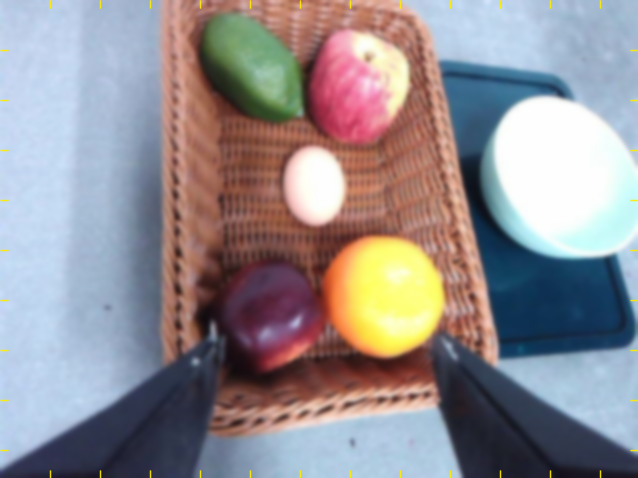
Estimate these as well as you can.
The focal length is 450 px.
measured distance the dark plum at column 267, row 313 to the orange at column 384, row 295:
7.0 cm
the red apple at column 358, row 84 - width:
6.9 cm
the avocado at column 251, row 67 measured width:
5.6 cm
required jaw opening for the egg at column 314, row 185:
4.3 cm
